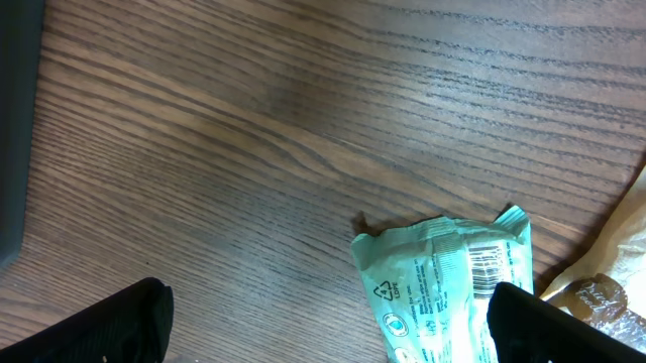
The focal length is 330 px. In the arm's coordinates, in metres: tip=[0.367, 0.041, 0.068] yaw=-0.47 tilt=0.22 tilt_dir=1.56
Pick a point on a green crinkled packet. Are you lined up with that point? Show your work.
Green crinkled packet: at (449, 287)
Going straight down, the gripper lands at: (336, 211)
Offset right in the picture ≈ 0.053 m
Offset up in the picture ≈ -0.026 m
Picture right, in the arm's axes = (cos(yaw), sin(yaw)) = (cos(-0.47), sin(-0.47)) = (0.892, -0.453)
Picture up, in the arm's axes = (-sin(yaw), cos(yaw)) = (0.453, 0.892)
Move = offset right × picture right + offset up × picture up = 0.053 × (0.892, -0.453) + (-0.026) × (0.453, 0.892) = (0.035, -0.047) m
Target = tip + move = (0.367, 0.041) + (0.035, -0.047) = (0.402, -0.006) m
Distance to move = √(0.035² + (-0.047)²) = 0.059 m
Lined up (within 0.02 m)? 0.059 ≥ 0.02, so no
